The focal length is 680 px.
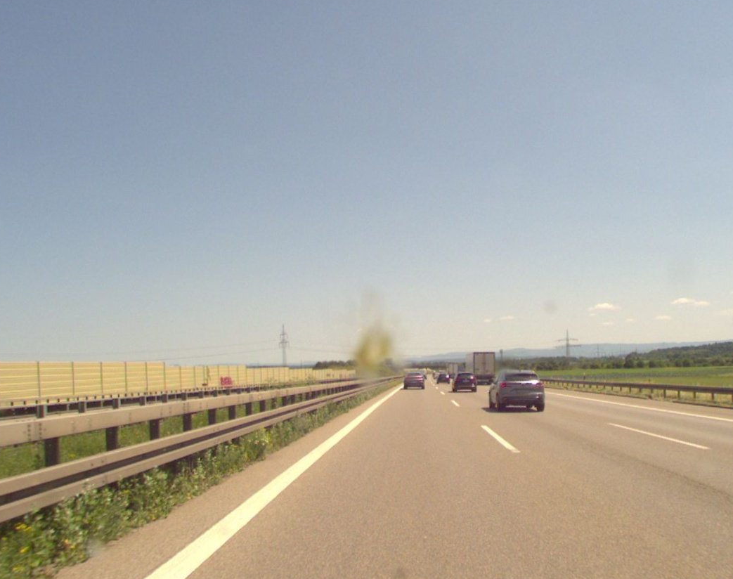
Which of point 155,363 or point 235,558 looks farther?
point 155,363

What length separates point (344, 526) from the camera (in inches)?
259

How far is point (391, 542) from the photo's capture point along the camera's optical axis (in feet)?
19.5

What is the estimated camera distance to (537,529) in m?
6.22

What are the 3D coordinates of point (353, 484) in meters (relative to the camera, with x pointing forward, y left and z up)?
(9.08, 0.16, -2.64)

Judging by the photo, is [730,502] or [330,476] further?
[330,476]

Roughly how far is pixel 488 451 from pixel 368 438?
364cm

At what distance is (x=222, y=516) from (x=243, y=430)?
529 centimetres

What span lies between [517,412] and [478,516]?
17935 mm

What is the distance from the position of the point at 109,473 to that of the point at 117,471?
209 millimetres

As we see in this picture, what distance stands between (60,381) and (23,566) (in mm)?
54062

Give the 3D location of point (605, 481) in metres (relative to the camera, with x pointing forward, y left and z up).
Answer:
(8.82, -3.25, -2.57)

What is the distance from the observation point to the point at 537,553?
538 centimetres

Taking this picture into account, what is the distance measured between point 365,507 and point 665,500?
348cm

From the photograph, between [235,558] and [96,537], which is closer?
[235,558]

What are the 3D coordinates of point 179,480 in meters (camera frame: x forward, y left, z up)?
(9.17, 2.50, -2.57)

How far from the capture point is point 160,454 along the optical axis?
27.4 feet

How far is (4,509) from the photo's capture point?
522 centimetres

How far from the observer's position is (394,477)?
31.6 feet

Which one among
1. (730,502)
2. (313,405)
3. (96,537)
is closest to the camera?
(96,537)

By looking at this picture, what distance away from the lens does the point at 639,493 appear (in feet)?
26.1

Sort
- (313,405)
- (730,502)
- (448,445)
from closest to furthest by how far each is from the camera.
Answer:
(730,502), (448,445), (313,405)

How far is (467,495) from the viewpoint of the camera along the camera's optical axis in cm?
810
